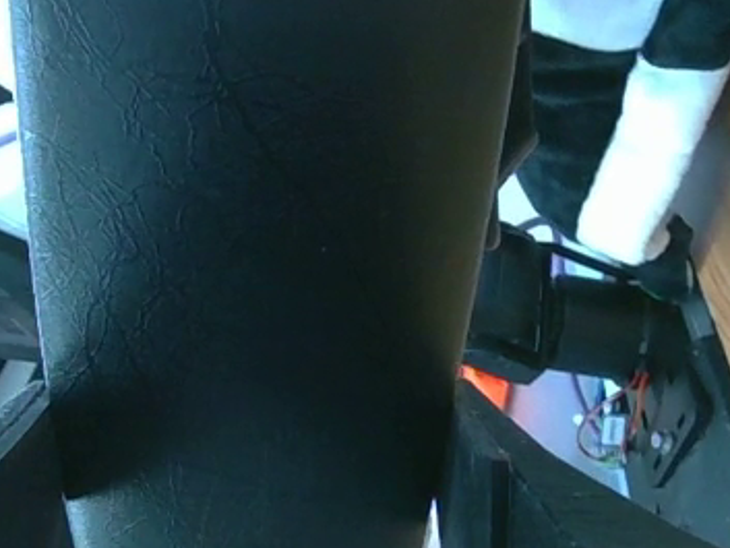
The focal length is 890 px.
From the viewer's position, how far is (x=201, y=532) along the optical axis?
127mm

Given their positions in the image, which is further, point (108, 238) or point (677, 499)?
point (677, 499)

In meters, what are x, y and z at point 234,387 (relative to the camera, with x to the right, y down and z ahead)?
(-0.018, 0.015, 0.118)

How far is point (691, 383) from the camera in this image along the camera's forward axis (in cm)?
50.3

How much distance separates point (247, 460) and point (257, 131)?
1.84 inches

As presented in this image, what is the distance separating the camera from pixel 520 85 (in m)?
0.20

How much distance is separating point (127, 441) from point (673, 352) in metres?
0.46

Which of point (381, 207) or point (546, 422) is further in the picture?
point (546, 422)

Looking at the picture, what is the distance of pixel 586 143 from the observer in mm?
487

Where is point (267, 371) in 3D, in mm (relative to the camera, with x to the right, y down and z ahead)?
(-13, 13, 118)

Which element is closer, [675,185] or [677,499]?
[675,185]

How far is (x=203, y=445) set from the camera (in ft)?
0.40

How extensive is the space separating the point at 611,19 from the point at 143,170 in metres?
0.37

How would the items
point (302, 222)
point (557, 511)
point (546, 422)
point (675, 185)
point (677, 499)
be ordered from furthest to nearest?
point (546, 422), point (677, 499), point (675, 185), point (302, 222), point (557, 511)

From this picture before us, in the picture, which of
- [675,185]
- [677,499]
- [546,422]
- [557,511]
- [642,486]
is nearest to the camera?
[557,511]

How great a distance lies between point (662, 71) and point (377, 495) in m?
0.36

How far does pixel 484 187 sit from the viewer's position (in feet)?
0.40

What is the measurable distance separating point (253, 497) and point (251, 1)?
2.67 inches

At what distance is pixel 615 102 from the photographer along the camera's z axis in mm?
469

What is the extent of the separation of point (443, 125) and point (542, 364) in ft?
1.48

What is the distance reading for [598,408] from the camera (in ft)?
2.10

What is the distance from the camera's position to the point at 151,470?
0.12 meters

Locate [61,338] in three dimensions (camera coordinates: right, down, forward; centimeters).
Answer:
(-4.3, 0.9, 12.2)
